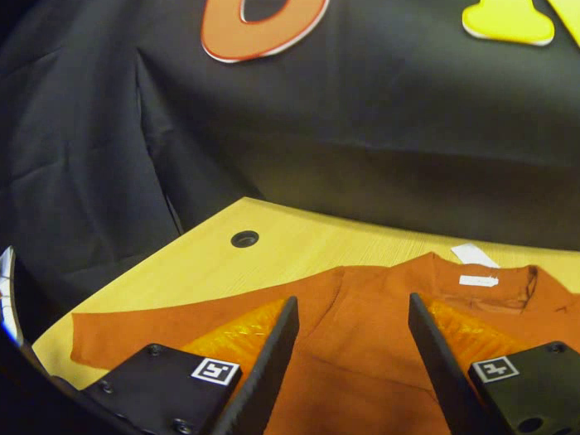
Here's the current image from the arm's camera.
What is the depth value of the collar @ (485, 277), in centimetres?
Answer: Estimated at 29.6 centimetres.
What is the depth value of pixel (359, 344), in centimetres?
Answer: Estimated at 26.4 centimetres.
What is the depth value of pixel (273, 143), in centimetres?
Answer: Estimated at 45.1 centimetres.
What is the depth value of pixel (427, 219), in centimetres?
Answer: Estimated at 40.3 centimetres.
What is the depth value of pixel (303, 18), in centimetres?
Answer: Estimated at 28.7 centimetres.
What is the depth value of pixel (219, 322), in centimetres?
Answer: Estimated at 32.4 centimetres.
